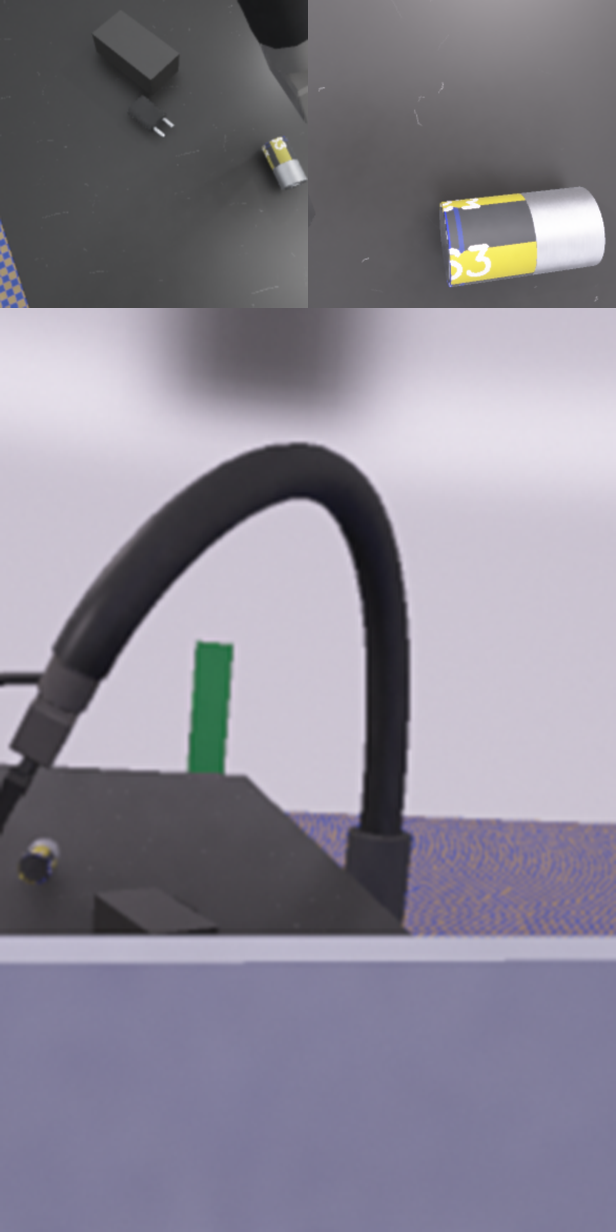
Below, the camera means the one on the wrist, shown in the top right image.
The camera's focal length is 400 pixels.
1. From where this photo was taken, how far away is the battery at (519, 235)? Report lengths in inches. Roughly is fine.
6in
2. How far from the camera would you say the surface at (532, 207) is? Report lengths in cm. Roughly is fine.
15cm
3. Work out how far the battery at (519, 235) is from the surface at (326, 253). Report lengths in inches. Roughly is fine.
3in
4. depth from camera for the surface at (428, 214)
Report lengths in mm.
175mm
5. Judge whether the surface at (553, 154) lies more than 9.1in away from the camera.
no
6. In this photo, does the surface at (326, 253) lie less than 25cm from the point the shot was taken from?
yes
